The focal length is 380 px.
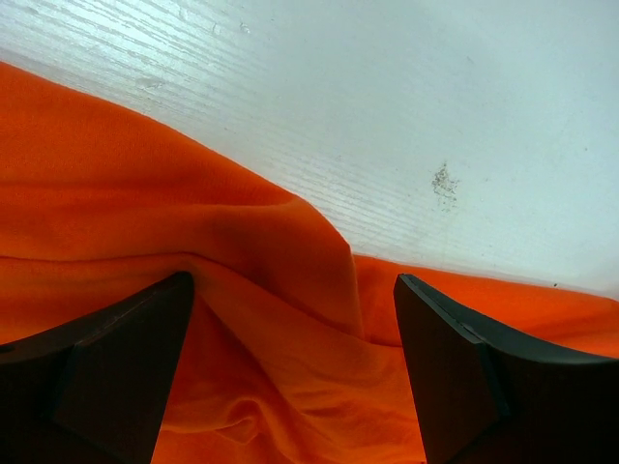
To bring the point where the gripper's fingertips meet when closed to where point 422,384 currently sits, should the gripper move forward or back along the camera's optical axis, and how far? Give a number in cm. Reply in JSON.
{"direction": "back", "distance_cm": 3.5}

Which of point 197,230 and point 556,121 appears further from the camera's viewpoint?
point 556,121

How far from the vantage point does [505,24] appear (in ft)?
0.57

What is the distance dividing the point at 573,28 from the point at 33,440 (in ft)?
0.86

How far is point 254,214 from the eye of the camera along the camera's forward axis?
14.8cm

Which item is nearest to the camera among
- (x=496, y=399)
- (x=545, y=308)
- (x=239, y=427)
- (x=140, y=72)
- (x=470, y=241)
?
(x=496, y=399)

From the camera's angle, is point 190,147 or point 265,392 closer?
point 190,147

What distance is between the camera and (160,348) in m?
0.12

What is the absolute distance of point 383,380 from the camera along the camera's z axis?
182 millimetres

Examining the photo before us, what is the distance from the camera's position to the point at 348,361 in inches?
6.76

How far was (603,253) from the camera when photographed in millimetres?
238

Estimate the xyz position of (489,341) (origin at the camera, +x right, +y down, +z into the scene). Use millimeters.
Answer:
(39, 22, 79)

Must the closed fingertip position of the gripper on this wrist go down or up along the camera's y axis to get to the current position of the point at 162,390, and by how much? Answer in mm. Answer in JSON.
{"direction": "down", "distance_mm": 32}

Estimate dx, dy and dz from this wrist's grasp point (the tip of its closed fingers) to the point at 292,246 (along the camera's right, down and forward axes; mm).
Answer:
(0, -13, 7)

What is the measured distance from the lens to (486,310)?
0.674 feet

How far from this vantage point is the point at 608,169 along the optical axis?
0.728 ft

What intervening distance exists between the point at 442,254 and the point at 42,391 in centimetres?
17.5

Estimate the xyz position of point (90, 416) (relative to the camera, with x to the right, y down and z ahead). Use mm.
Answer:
(-47, 39, 81)

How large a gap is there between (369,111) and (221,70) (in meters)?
0.06

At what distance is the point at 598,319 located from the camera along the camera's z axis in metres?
0.23

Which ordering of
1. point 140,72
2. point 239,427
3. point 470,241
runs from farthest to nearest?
point 470,241
point 239,427
point 140,72

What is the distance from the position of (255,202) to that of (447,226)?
10.0 centimetres

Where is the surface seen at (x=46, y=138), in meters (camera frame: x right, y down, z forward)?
(-0.086, -0.033, 0.124)

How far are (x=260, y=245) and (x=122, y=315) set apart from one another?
0.06 metres

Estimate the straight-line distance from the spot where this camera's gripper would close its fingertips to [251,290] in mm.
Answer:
19

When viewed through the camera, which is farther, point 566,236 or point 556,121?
point 566,236

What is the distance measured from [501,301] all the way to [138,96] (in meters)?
0.20
